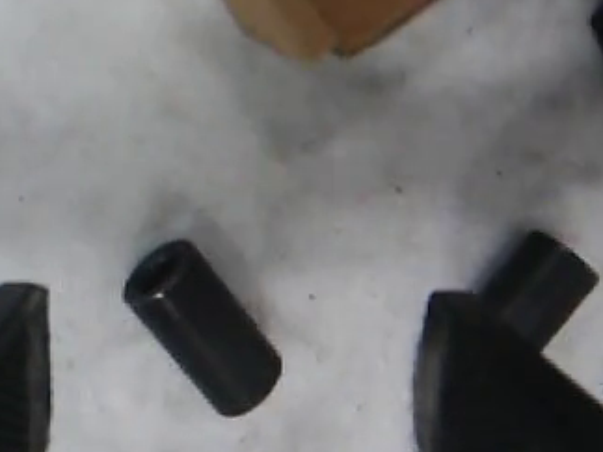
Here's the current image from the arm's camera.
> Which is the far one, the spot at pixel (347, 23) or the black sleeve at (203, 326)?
black sleeve at (203, 326)
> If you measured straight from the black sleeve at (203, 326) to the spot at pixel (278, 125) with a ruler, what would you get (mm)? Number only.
43
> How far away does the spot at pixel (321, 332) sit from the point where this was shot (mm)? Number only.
207
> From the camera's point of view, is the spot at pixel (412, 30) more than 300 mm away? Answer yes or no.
No
